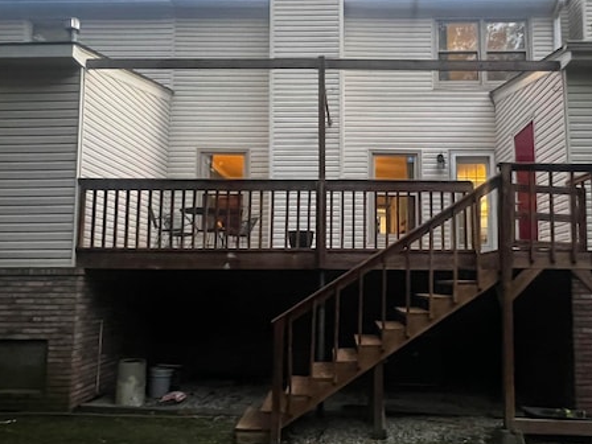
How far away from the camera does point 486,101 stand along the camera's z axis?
894cm

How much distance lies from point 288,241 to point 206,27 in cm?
524

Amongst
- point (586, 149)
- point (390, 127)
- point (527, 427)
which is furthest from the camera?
point (390, 127)

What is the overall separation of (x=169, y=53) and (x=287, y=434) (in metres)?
7.49

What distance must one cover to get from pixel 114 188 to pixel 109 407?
2.80m

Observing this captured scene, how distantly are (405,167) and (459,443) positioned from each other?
5343mm

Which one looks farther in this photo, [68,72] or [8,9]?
[8,9]

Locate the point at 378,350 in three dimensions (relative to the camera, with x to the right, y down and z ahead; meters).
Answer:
(0.88, 1.36, 5.11)

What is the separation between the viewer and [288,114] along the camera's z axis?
29.6 feet

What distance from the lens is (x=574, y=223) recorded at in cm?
506

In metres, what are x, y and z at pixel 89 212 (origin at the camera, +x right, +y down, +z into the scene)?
(-2.77, -0.13, 6.98)

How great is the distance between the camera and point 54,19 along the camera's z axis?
10.1m

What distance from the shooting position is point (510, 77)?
903 cm

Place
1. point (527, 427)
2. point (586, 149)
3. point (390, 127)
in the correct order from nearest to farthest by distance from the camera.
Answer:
1. point (527, 427)
2. point (586, 149)
3. point (390, 127)

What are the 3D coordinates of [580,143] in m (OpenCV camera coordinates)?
(3.83, -1.06, 6.27)

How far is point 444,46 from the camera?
9325mm

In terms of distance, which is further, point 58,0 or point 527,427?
point 58,0

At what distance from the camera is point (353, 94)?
9212mm

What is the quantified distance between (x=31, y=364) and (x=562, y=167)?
6.82 metres

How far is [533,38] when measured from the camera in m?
9.04

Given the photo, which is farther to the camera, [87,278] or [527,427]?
[87,278]

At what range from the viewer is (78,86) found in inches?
271

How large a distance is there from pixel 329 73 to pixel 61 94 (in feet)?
14.4
